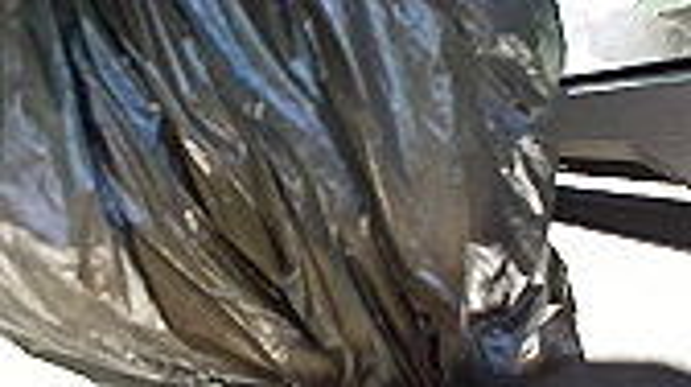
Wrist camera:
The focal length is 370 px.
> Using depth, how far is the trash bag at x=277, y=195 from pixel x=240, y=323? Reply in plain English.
Just about 4.8 cm.
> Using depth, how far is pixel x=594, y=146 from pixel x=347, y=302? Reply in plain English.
Just about 15.3 cm.
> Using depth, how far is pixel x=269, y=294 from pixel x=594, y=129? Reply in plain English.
Just about 17.5 cm.
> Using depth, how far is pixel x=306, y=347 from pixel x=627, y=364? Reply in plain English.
Just about 9.5 cm.
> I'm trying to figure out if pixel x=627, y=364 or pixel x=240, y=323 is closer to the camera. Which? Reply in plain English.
It's pixel x=627, y=364.
